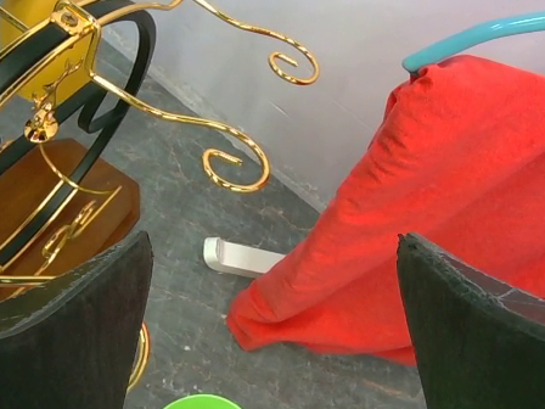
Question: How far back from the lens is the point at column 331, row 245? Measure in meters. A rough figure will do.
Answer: about 0.36m

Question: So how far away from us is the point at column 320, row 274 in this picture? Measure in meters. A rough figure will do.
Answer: about 0.38m

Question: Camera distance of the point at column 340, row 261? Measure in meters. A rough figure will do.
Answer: about 0.37m

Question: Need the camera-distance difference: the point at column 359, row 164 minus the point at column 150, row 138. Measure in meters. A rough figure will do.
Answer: about -0.27m

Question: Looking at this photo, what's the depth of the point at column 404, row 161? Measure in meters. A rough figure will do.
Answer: about 0.29m

